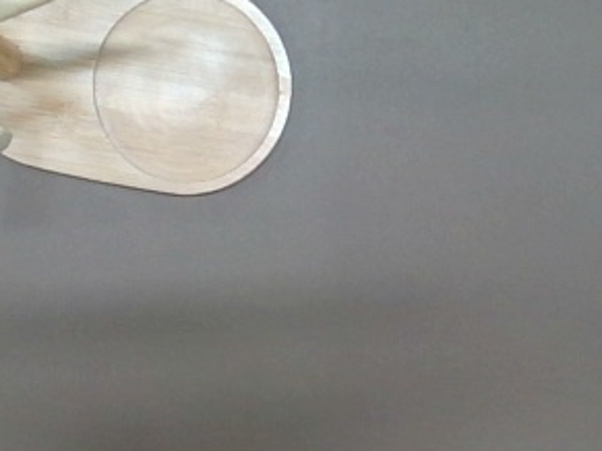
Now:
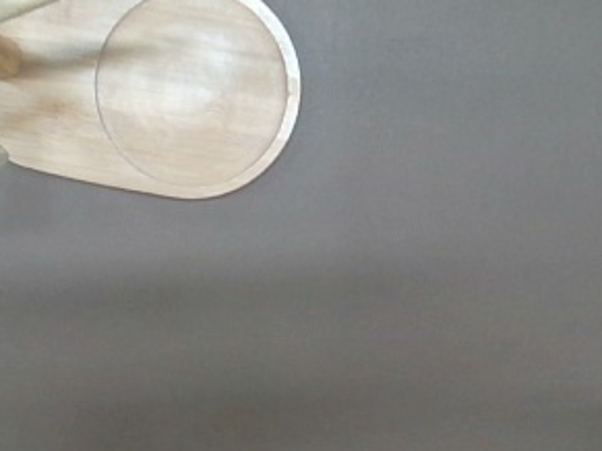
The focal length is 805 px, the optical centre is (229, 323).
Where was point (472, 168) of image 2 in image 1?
[458, 164]
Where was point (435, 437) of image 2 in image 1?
[425, 427]
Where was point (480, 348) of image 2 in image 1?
[468, 339]
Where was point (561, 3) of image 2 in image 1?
[542, 4]
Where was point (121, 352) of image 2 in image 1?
[118, 344]
